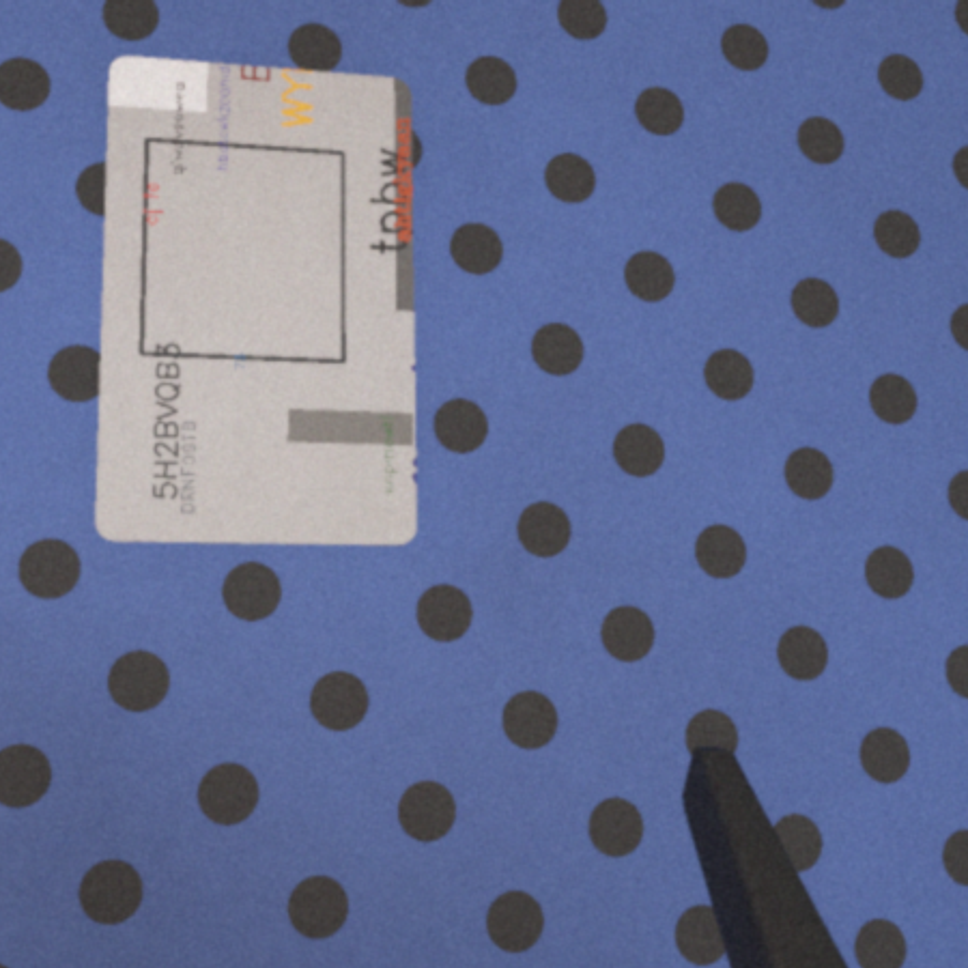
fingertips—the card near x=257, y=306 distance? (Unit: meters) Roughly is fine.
0.09 m.
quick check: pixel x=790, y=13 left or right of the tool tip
Right, I think.
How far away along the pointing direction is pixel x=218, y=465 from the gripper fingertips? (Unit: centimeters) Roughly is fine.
Around 6 cm forward.
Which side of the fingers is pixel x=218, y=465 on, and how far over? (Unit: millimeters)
Close to 16 mm left.
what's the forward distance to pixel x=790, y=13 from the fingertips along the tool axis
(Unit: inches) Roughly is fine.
Still 6 in.
